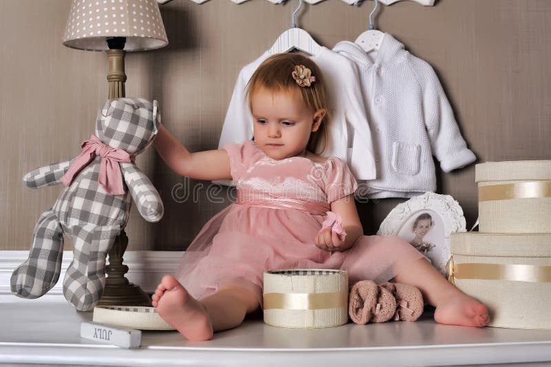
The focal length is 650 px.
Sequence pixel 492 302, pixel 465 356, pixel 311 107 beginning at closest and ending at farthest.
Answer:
1. pixel 465 356
2. pixel 492 302
3. pixel 311 107

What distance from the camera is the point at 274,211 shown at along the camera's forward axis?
4.75 feet

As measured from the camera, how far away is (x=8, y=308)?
1.41m

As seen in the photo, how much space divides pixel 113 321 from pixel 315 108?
0.71m

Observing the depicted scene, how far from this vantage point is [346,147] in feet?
5.22

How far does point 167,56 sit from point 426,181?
0.75 metres

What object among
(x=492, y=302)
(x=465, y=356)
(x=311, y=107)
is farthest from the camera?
(x=311, y=107)

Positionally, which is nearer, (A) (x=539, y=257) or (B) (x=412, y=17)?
(A) (x=539, y=257)

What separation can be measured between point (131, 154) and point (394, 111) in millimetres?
672

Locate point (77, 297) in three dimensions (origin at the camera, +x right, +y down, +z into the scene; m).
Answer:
(-0.40, 0.23, 1.29)

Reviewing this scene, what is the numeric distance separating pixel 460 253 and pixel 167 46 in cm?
95

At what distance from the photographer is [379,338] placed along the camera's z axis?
1.05m

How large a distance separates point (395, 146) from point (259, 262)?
51 centimetres

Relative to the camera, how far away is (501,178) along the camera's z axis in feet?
3.96

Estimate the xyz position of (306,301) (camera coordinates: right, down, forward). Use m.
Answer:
(0.05, 0.21, 1.12)

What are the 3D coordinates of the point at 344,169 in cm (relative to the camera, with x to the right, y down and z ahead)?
(16, -3, 153)

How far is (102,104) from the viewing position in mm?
1697

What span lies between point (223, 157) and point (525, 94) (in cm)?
82

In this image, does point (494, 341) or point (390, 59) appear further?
point (390, 59)

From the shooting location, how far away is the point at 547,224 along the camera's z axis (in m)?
1.17

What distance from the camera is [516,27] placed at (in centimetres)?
173

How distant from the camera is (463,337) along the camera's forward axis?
3.46ft
